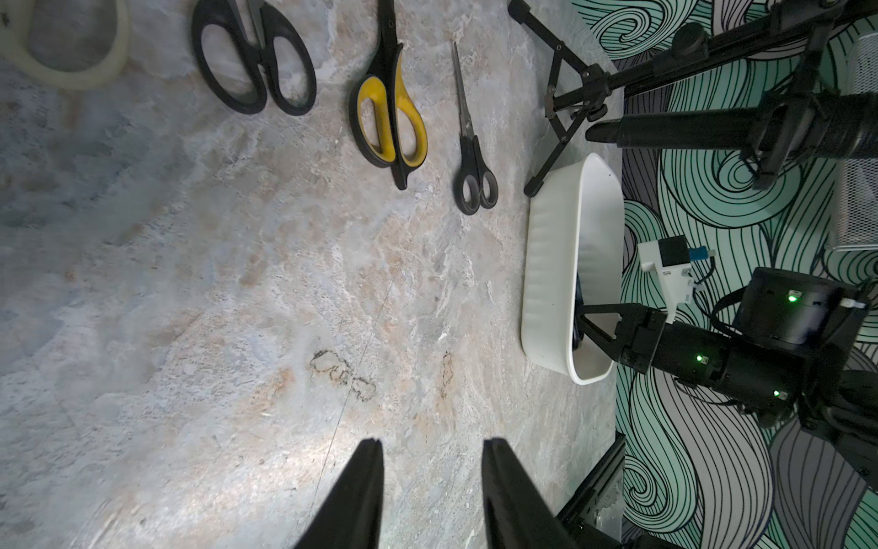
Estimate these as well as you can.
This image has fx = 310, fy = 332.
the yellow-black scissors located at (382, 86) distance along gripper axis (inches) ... 7.2
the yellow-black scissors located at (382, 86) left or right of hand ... left
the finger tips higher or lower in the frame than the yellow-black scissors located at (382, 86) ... lower
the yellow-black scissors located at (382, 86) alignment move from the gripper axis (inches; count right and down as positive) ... -1.4, -4.1
